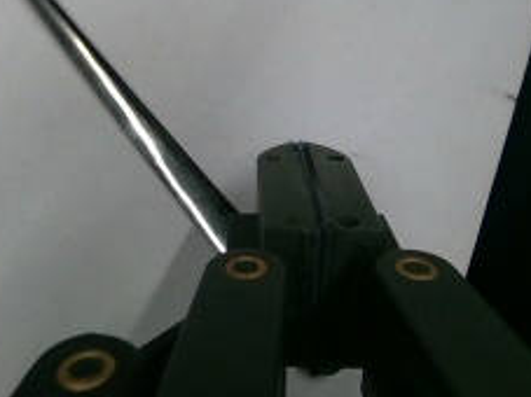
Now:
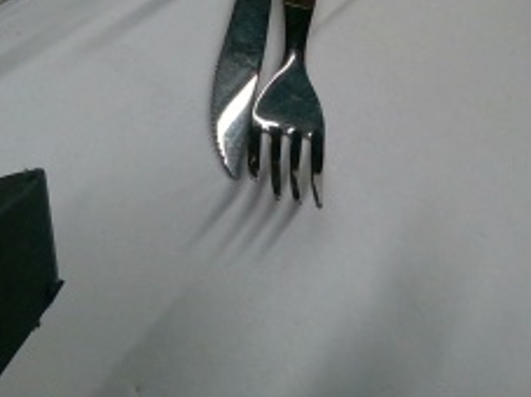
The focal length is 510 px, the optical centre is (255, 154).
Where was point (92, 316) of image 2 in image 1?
out of view
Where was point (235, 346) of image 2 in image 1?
out of view
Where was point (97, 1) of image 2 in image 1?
out of view
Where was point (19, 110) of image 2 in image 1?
out of view
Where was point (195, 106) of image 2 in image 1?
out of view
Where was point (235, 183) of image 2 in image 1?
out of view
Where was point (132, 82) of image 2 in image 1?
out of view
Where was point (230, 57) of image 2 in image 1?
out of view
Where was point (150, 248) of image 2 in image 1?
out of view
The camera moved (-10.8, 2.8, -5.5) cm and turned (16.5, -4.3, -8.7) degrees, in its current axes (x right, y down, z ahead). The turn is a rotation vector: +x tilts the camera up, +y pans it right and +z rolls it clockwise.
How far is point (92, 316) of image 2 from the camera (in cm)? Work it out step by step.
Match in image 1: out of view, so can't triangulate
Depth ~ 12.5 cm
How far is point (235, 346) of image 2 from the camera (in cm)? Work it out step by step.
Match in image 1: out of view, so can't triangulate
Depth ~ 12.4 cm
